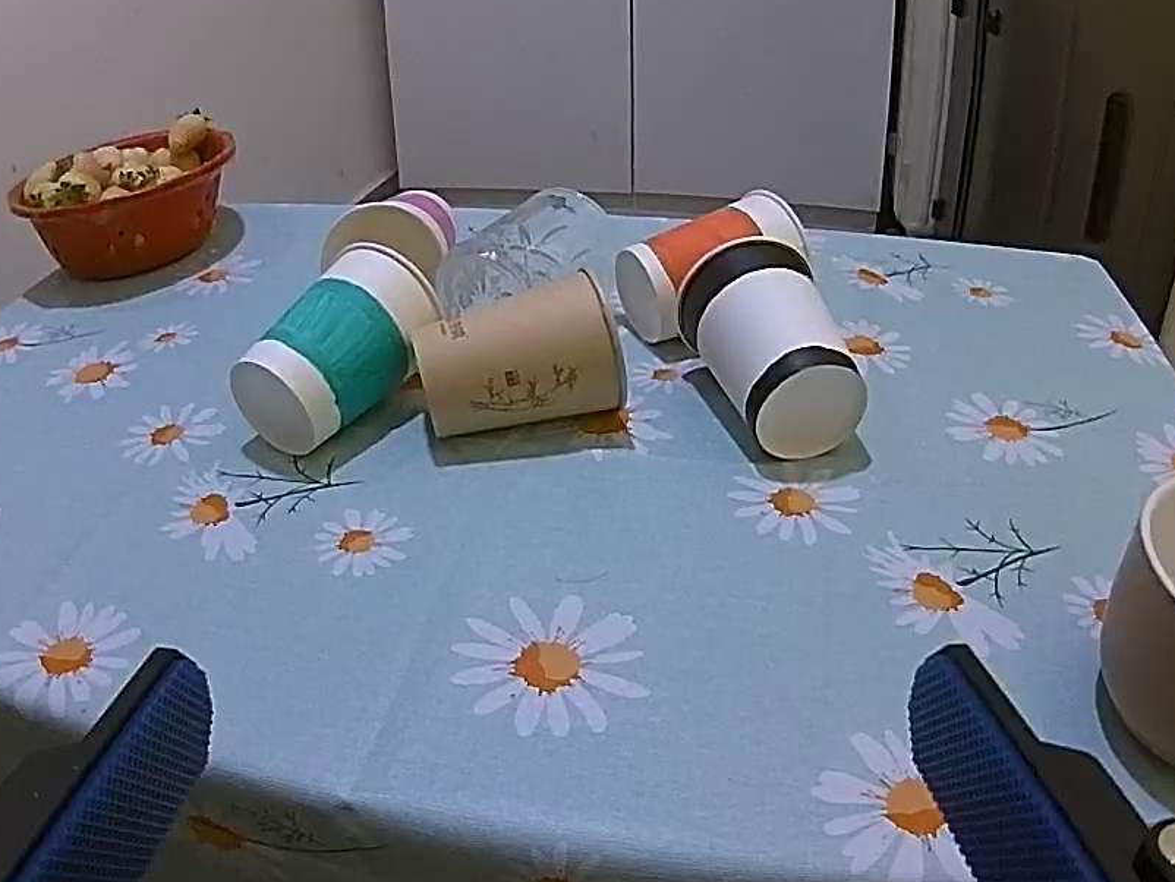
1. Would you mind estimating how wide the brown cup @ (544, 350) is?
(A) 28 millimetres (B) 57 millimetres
(B)
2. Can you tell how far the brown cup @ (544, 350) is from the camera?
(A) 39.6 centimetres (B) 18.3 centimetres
(A)
